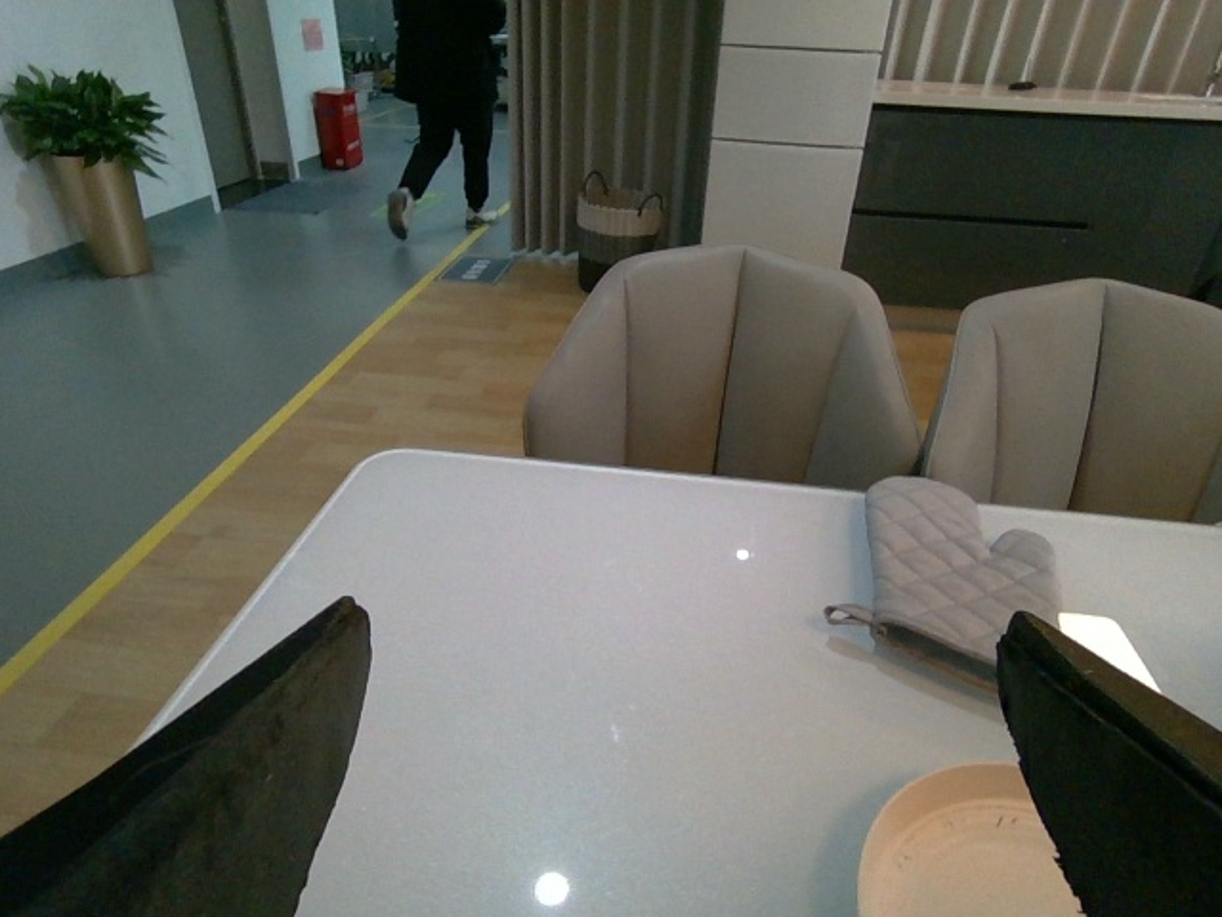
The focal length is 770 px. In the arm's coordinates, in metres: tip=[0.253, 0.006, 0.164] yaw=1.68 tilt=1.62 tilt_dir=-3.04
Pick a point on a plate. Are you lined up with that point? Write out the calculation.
Plate: pixel (957, 845)
Spot straight below the gripper: below the picture
Error right in the picture ≈ 0.208 m
Error up in the picture ≈ 0.212 m
Picture right, in the arm's axes = (cos(yaw), sin(yaw)) = (cos(1.68), sin(1.68)) = (-0.109, 0.994)
Picture up, in the arm's axes = (-sin(yaw), cos(yaw)) = (-0.994, -0.109)
Move = error right × picture right + error up × picture up = 0.208 × (-0.109, 0.994) + 0.212 × (-0.994, -0.109) = (-0.233, 0.184) m
Goal = tip + move = (0.253, 0.006) + (-0.233, 0.184) = (0.020, 0.190) m
Distance to move = √((-0.233)² + 0.184²) = 0.297 m
Lined up (within 0.02 m)? 0.297 ≥ 0.02, so no
